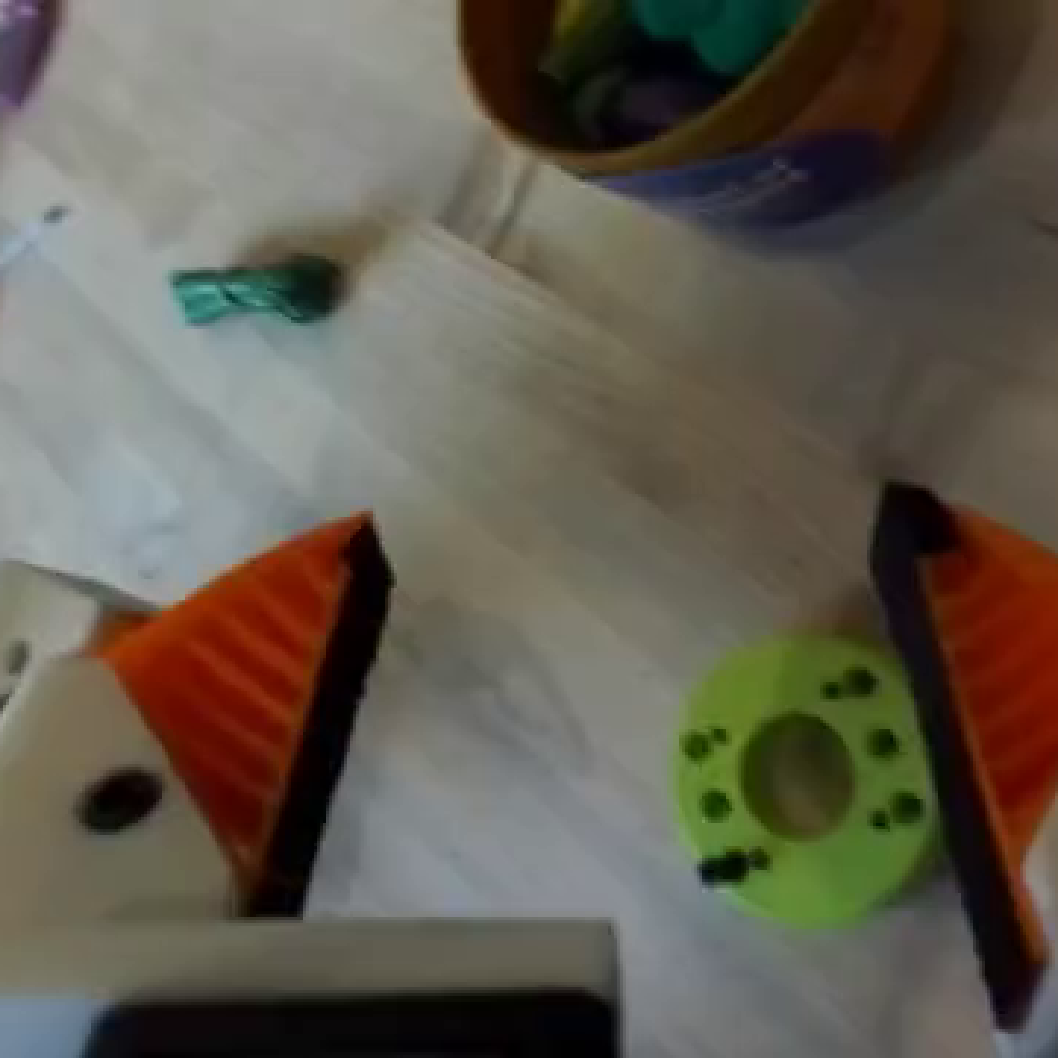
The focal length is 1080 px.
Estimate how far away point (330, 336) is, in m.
0.509
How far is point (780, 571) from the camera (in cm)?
37.5
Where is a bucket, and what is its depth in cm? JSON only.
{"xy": [733, 104], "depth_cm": 29.0}
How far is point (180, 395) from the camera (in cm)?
55.6
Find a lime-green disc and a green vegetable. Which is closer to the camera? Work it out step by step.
Lime-green disc: at (797, 777), depth ≈ 35.0 cm
Green vegetable: at (257, 292), depth ≈ 49.4 cm
Depths: 35.0 < 49.4
Answer: lime-green disc
